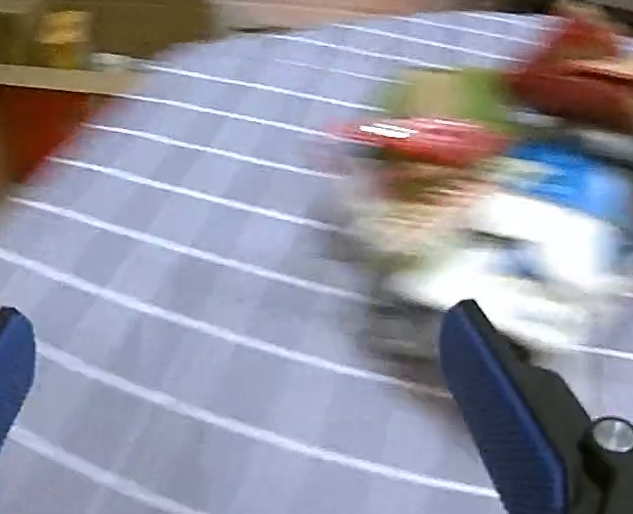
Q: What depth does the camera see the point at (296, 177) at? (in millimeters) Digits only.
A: 270
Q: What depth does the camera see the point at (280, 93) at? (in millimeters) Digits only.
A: 321
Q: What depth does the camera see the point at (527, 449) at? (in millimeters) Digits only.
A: 82
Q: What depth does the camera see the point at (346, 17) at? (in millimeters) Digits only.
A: 1127
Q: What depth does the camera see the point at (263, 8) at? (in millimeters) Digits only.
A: 1132
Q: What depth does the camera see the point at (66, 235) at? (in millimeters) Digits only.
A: 234
